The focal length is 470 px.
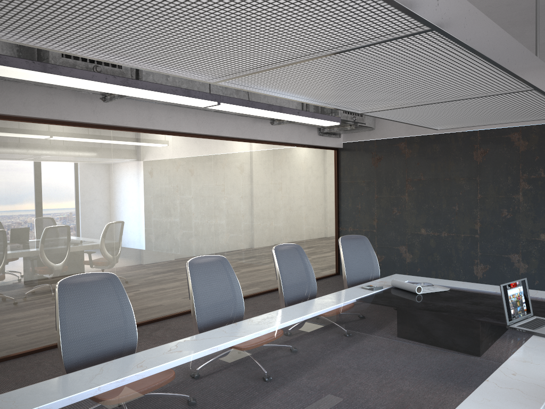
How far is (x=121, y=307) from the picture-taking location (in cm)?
294

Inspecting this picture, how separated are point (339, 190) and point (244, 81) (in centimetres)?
643

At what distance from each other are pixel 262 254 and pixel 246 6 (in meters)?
6.03

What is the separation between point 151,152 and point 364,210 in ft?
14.2

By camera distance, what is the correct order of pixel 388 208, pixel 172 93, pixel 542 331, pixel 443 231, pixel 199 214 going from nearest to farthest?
pixel 542 331 → pixel 172 93 → pixel 199 214 → pixel 443 231 → pixel 388 208

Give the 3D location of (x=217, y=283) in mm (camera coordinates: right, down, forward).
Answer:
(-414, 594, 3548)

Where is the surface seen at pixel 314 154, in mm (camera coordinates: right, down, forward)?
(765, -900, 8536)

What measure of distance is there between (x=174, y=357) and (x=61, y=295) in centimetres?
76

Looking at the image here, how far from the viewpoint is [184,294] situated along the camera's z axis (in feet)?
20.9

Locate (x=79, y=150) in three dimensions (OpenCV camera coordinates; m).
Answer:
(-2.15, -0.60, 5.27)

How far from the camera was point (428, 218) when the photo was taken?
7913 millimetres

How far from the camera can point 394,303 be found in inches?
147

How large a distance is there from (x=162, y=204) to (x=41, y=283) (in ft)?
5.66

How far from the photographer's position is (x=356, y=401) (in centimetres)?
204

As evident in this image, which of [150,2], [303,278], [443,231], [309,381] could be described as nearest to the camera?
[150,2]

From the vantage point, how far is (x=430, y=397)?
206 centimetres

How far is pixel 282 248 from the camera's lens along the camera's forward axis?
14.0 feet

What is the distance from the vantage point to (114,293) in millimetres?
2948

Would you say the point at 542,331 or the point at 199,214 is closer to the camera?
the point at 542,331

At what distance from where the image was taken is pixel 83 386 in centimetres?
223

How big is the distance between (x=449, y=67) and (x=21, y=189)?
4224 millimetres
